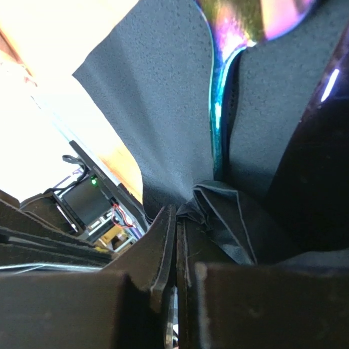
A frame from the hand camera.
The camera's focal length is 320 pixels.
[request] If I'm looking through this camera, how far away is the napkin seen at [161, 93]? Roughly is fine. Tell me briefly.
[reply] About 137 mm from the camera.
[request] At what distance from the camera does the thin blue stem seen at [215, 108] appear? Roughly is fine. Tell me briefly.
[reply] Estimated at 114 mm.
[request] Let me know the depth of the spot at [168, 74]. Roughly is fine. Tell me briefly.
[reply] Its depth is about 125 mm.
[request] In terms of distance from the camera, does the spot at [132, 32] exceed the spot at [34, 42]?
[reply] no
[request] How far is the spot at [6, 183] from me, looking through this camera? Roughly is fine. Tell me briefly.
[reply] The spot at [6, 183] sits about 776 mm away.
